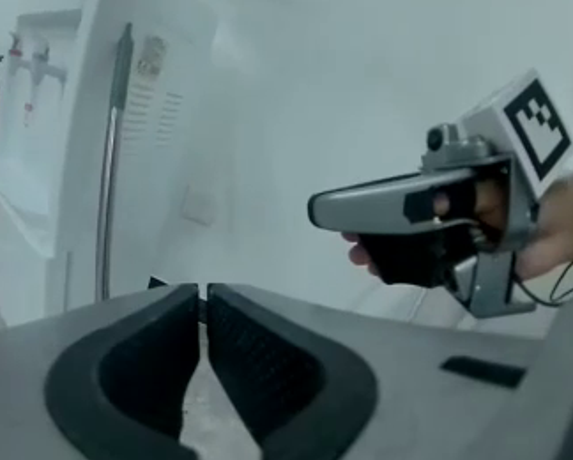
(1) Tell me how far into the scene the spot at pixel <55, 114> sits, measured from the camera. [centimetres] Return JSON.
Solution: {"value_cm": 26.5}
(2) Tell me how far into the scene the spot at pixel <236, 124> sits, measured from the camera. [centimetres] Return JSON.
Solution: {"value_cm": 62.4}
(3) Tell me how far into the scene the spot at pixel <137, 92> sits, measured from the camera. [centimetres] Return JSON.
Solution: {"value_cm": 30.9}
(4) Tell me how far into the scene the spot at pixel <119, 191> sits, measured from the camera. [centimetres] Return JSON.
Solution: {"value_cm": 37.8}
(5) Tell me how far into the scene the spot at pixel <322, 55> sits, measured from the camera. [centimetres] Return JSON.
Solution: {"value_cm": 56.5}
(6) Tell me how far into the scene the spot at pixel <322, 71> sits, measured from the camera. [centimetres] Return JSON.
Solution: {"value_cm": 58.1}
